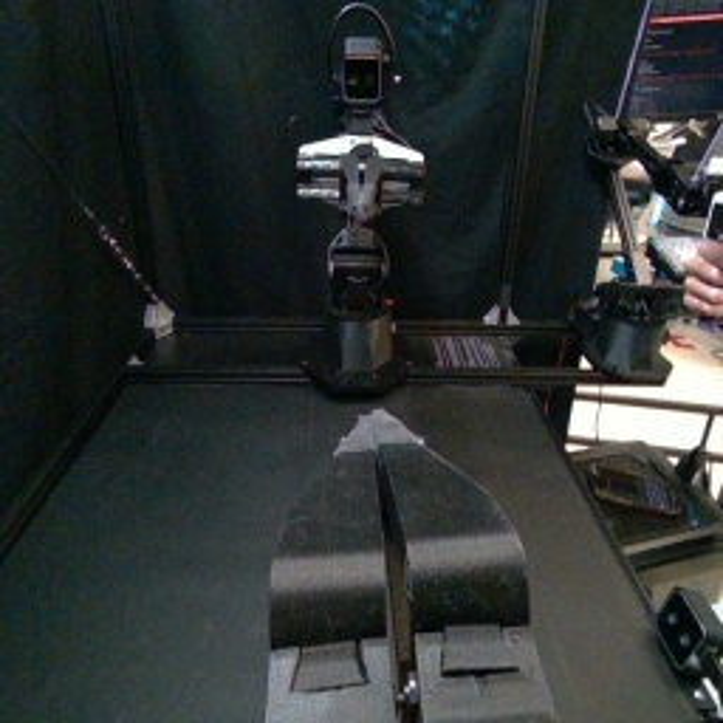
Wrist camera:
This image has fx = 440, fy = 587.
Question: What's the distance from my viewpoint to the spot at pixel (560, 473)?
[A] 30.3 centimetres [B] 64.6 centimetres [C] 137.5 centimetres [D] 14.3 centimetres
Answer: B

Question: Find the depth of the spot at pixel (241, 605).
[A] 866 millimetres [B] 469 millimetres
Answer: B

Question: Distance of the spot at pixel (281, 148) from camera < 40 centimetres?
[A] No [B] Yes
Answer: A

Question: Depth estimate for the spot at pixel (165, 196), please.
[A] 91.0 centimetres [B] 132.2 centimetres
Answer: A

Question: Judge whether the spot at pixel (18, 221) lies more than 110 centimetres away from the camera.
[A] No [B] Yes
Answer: A

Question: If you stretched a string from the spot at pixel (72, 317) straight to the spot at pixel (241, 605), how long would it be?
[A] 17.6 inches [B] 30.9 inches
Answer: A

